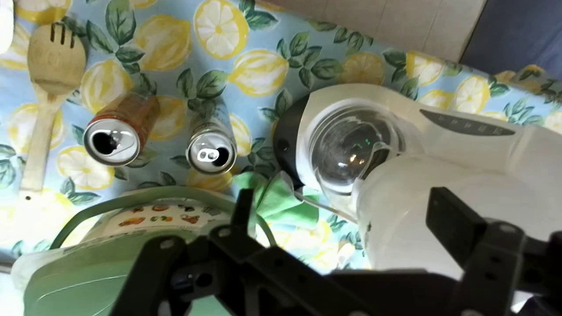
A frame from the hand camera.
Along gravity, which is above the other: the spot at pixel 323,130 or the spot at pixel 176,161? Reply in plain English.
The spot at pixel 323,130 is higher.

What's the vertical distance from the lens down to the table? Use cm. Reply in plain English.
It's 49.2 cm up.

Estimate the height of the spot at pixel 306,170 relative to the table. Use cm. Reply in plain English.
Its height is 4.7 cm.

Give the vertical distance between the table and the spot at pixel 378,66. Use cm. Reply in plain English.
It's 0.0 cm up.

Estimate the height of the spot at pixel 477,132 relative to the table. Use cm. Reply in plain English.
It's 22.8 cm up.

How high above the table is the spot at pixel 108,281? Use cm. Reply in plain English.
It's 21.2 cm up.

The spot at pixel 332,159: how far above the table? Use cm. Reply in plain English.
Its height is 5.4 cm.

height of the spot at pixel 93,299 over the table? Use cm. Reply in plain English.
Its height is 21.7 cm.

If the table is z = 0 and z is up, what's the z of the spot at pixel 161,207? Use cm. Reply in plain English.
Its height is 8.8 cm.

